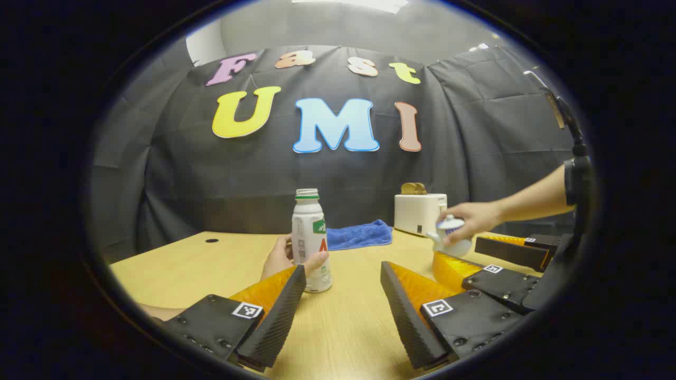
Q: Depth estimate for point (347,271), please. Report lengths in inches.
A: Around 13.3 in
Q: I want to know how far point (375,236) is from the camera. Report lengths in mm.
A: Around 534 mm
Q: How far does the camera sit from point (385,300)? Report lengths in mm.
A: Around 212 mm
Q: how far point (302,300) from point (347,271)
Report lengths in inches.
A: Around 5.5 in
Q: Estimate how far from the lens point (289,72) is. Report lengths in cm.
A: Around 65.6 cm
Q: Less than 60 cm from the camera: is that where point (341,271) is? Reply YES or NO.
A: YES
